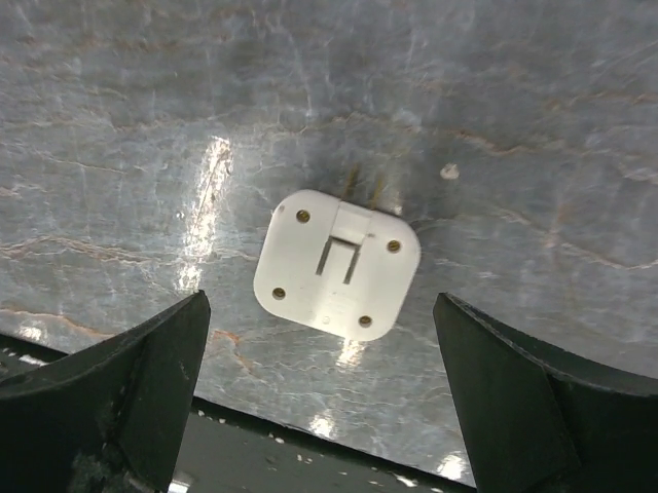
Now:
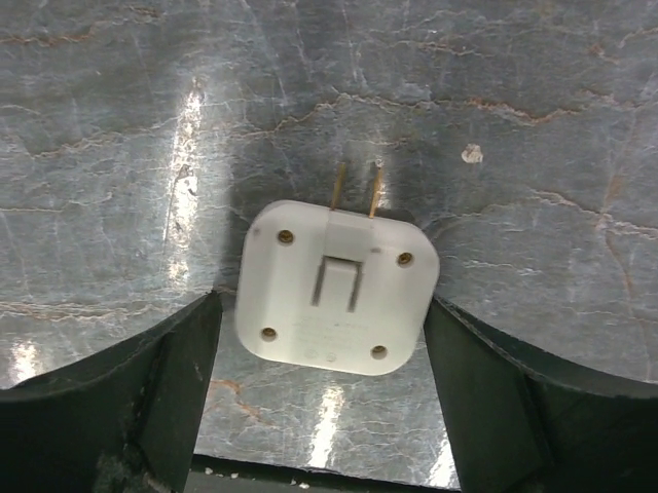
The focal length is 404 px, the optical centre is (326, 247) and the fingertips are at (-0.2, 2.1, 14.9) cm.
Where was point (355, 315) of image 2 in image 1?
[349, 287]
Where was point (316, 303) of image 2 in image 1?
[320, 273]
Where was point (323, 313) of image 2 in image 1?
[324, 281]
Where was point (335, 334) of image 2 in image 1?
[332, 301]
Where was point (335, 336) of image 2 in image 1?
[332, 302]
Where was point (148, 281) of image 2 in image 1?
[182, 239]
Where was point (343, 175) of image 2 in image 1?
[354, 174]
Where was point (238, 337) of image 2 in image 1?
[253, 292]
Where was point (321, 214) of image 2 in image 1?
[333, 202]
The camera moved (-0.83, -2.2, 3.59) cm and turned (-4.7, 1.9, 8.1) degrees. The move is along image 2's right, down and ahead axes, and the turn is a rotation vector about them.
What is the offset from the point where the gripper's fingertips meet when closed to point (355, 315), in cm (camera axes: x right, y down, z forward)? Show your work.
Same point in image 1: (349, 287)
Lens distortion: small
With the camera's turn undone = (349, 287) rotated by (4.7, -1.9, -8.1) degrees = (339, 251)
Parallax in y = 251 - 315 = -64 px
Pixels from centre = 251 - 247 = 4 px
Depth = (focal length × move down - pixels from centre × move ahead) / parallax = (404 × (-2.2) - 4 × 3.59) / (-64) = (-888.8 - 14.36) / (-64) = -903.16 / (-64) = 14.1 cm
Right of the camera = (x - centre x) × depth / focal length = (355 - 326) × 14.1 / 404 = 1.0 cm
Down from the camera = (y - centre y) × depth / focal length = (315 - 247) × 14.1 / 404 = 2.4 cm
Offset = (right, down, depth) - fingertips = (1.0, 2.4, 14.1) - (-0.2, 2.1, 14.9) = (1.2, 0.3, -0.8) cm
Between the fingers? yes
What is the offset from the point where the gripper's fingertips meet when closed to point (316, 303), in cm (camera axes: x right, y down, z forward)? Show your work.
Same point in image 1: (320, 273)
Lens distortion: small
With the camera's turn undone = (320, 273) rotated by (4.7, -1.9, -8.1) degrees = (308, 241)
Parallax in y = 241 - 303 = -62 px
Pixels from centre = 241 - 247 = -6 px
Depth = (focal length × move down - pixels from centre × move ahead) / parallax = (404 × (-2.2) - (-6) × 3.59) / (-62) = (-888.8 - (-21.54)) / (-62) = -867.26 / (-62) = 14.0 cm
Right of the camera = (x - centre x) × depth / focal length = (316 - 326) × 14.0 / 404 = -0.3 cm
Down from the camera = (y - centre y) × depth / focal length = (303 - 247) × 14.0 / 404 = 1.9 cm
Offset = (right, down, depth) - fingertips = (-0.3, 1.9, 14.0) - (-0.2, 2.1, 14.9) = (-0.1, -0.2, -0.9) cm
Between the fingers? yes
